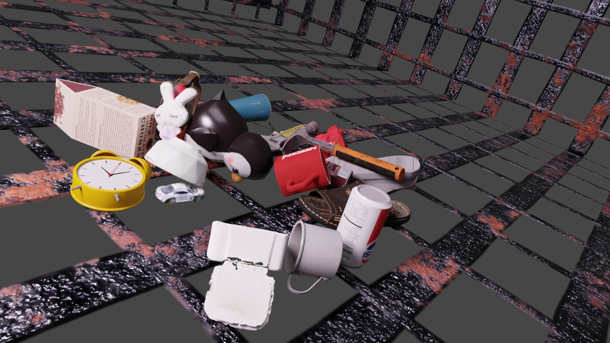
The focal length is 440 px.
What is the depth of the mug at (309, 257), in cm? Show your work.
Opposite edges: (299, 220), (299, 294)
Real size across the view: about 11.4 cm
Size in the image = 294 - 220 = 74 px
Depth = focal length * real size / size in the image = 440 * 11.4 / 74 = 67.8 cm
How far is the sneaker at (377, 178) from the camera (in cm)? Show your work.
Opposite edges: (327, 161), (418, 160)
Real size across the view: about 21.8 cm
Size in the image = sqrt((418 - 327)^2 + (161 - 160)^2) = 91 px
Depth = focal length * real size / size in the image = 440 * 21.8 / 91 = 105.4 cm
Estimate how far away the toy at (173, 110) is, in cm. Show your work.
Opposite edges: (173, 86), (160, 139)
Real size across the view: about 10.7 cm
Size in the image = sqrt((173 - 160)^2 + (139 - 86)^2) = 55 px
Depth = focal length * real size / size in the image = 440 * 10.7 / 55 = 85.6 cm
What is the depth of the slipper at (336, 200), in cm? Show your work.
Opposite edges: (300, 208), (404, 203)
Real size across the view: about 21.1 cm
Size in the image = sqrt((404 - 300)^2 + (208 - 203)^2) = 104 px
Depth = focal length * real size / size in the image = 440 * 21.1 / 104 = 89.3 cm
